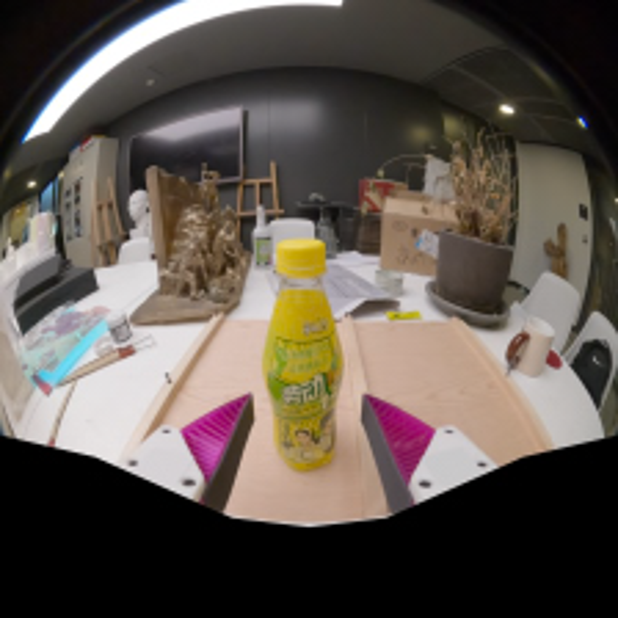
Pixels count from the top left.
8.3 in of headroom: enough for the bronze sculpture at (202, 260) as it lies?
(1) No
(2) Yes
1

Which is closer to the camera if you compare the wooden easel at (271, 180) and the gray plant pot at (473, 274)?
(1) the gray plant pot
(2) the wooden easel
1

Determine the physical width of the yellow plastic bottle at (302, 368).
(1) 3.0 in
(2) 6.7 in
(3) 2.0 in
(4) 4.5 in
3

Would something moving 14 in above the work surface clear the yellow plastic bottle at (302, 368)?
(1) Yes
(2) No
1

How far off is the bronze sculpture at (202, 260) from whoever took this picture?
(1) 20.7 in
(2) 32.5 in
1

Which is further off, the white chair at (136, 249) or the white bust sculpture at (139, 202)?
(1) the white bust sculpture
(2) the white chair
1

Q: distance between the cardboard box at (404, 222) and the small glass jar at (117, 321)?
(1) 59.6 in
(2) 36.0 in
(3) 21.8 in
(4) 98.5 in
2

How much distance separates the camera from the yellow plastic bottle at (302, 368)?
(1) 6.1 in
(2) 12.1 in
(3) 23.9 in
1

